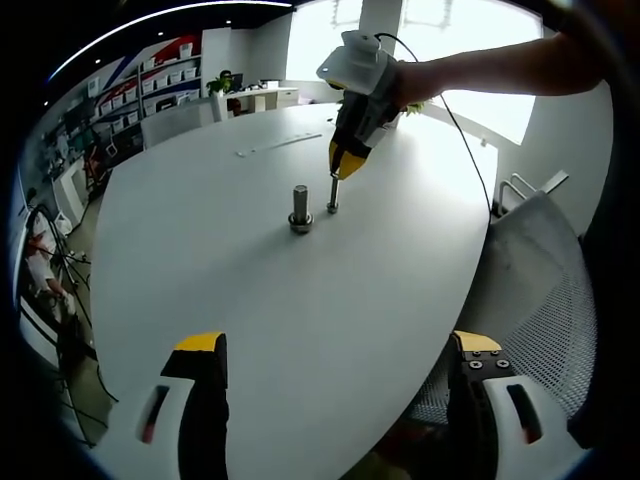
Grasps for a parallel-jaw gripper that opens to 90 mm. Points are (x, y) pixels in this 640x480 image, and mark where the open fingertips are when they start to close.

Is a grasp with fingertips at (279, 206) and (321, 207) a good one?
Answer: Yes

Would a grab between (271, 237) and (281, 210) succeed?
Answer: No

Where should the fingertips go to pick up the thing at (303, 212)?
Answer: [[280, 207], [320, 209]]

